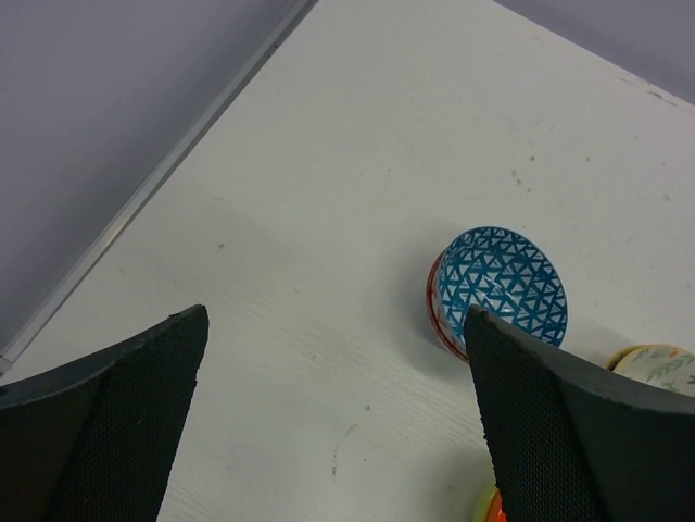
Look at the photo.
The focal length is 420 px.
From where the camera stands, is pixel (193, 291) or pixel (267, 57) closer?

pixel (193, 291)

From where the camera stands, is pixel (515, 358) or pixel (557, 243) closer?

pixel (515, 358)

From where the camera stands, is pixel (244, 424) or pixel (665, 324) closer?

pixel (244, 424)

